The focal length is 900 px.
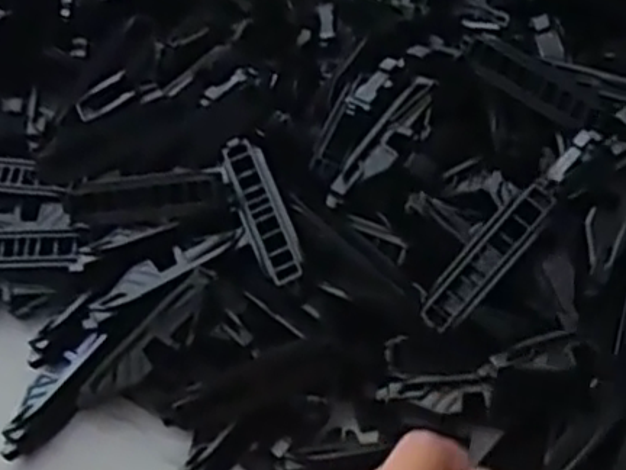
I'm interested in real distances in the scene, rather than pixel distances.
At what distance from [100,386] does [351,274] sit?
0.120 m

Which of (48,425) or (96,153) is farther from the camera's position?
(96,153)

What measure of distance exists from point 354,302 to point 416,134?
3.26 inches

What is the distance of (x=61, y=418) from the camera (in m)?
0.398

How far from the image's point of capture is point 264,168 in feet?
1.342

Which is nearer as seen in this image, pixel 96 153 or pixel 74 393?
pixel 74 393

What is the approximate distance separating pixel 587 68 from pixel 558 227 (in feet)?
0.305

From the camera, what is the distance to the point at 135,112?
1.476 ft

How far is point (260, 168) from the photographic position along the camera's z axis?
408mm

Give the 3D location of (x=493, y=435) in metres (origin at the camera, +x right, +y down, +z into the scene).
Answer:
(0.079, 0.088, 0.387)

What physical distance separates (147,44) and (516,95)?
0.630ft

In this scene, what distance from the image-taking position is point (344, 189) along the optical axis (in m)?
0.400

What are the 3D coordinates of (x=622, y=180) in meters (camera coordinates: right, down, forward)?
(0.134, -0.024, 0.380)

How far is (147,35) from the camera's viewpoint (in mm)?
473

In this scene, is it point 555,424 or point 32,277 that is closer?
point 555,424

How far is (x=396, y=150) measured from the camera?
0.410 metres

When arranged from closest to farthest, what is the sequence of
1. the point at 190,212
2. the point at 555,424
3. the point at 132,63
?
the point at 555,424, the point at 190,212, the point at 132,63

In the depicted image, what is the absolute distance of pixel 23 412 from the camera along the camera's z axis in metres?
0.389

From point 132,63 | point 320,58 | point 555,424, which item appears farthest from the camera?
point 320,58

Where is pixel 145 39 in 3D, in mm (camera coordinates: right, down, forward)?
(-85, -100, 473)

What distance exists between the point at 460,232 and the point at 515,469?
10.4 cm

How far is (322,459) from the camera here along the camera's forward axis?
0.375 m

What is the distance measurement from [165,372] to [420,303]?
0.115m
